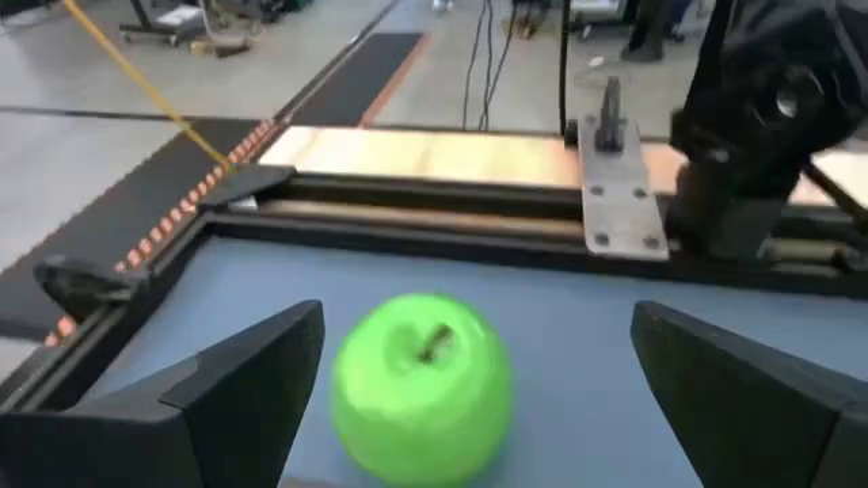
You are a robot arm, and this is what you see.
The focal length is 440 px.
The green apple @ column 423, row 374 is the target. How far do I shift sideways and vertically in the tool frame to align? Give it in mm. Shift 15 millimeters to the left and 45 millimeters down.
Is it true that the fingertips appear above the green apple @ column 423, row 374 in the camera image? Yes.
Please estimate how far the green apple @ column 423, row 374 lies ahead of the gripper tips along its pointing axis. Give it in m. Close to 0.04 meters.
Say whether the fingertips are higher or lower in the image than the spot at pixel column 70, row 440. In the image, the fingertips appear higher than the spot at pixel column 70, row 440.
